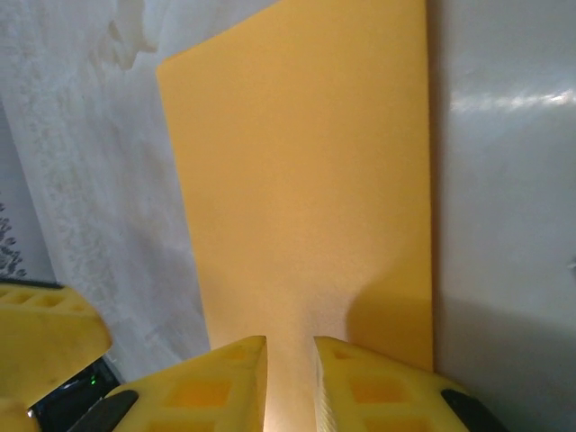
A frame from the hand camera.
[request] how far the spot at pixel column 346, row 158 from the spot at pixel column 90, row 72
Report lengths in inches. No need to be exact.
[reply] 7 in
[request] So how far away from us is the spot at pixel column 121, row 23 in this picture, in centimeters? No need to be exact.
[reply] 14 cm
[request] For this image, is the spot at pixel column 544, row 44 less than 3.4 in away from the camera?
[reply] yes
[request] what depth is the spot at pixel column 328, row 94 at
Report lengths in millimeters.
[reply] 73 mm
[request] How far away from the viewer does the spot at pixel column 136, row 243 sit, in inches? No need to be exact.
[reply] 8 in
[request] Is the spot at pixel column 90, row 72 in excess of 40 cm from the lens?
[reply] no
